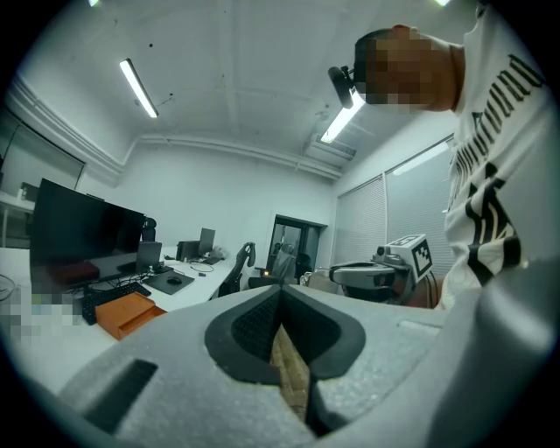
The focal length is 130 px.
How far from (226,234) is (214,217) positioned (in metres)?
0.407

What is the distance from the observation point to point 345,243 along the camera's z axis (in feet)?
7.247

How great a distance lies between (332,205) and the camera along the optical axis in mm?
2823

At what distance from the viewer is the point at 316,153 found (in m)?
2.471

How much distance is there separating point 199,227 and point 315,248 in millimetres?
2582

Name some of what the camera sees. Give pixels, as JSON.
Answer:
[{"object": "orange container", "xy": [129, 314]}]

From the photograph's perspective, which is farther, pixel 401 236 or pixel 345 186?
pixel 345 186

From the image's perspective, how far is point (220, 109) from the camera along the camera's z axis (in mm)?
2042

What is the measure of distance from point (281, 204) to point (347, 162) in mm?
1686

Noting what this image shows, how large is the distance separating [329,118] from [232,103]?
1747mm

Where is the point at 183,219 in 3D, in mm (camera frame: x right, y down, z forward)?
(-1960, -42, 2333)

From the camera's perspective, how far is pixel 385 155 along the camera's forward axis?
1538 mm

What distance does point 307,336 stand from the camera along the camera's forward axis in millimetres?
66

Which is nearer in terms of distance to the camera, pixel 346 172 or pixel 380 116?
pixel 380 116

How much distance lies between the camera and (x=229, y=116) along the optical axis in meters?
2.172

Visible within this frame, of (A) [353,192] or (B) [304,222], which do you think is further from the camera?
(B) [304,222]

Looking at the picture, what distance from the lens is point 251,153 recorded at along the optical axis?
8.013 ft

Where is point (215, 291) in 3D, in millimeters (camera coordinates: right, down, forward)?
(-563, 619, 1010)
